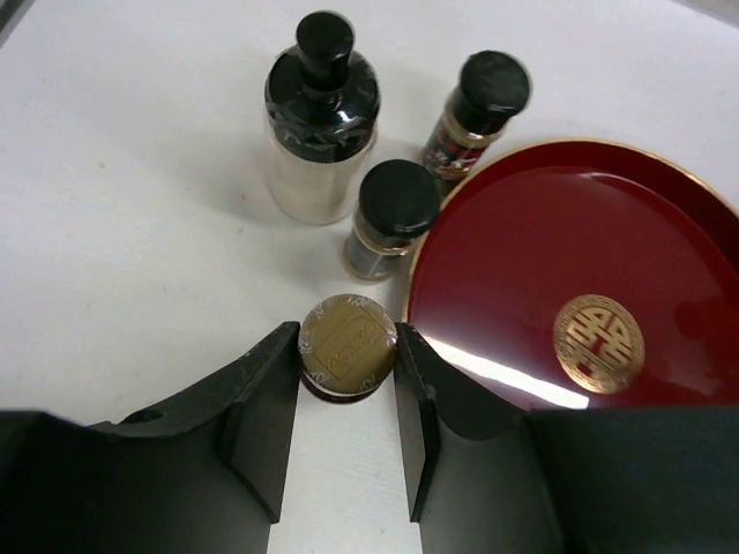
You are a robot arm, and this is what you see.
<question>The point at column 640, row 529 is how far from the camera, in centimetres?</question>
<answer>about 2.8 centimetres</answer>
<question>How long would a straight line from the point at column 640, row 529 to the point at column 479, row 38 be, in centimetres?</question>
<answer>about 42.4 centimetres</answer>
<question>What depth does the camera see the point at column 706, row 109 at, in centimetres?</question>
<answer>about 39.4 centimetres</answer>
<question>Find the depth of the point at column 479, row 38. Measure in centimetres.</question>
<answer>about 37.9 centimetres</answer>
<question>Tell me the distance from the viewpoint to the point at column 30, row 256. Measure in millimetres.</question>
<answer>about 287 millimetres</answer>
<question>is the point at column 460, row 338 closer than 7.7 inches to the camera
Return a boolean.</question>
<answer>false</answer>
